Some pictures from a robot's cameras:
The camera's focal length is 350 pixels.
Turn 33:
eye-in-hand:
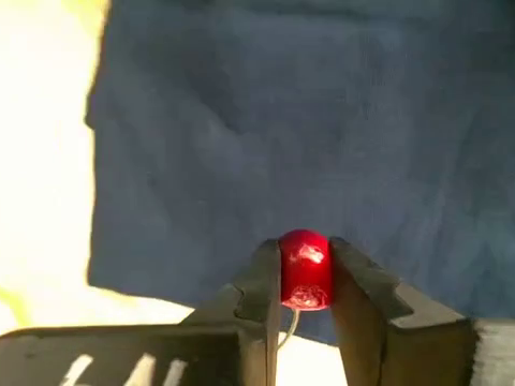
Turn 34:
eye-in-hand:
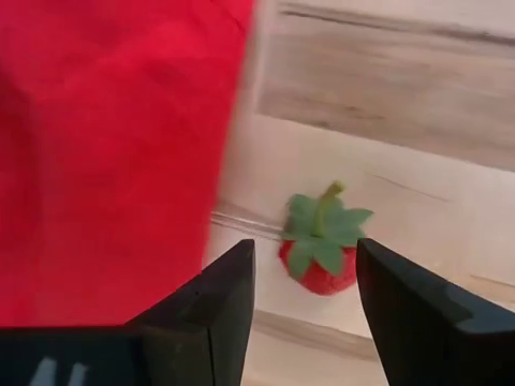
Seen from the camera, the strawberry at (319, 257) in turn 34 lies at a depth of 0.115 m.
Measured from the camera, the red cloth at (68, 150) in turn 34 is 0.101 m away.
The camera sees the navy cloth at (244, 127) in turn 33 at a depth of 0.122 m.
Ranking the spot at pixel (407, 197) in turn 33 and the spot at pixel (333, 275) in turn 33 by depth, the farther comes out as the spot at pixel (407, 197) in turn 33.
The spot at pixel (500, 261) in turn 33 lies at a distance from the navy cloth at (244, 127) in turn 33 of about 0.101 m.
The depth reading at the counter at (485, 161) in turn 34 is 0.123 m.
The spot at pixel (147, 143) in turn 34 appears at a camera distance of 0.111 m.
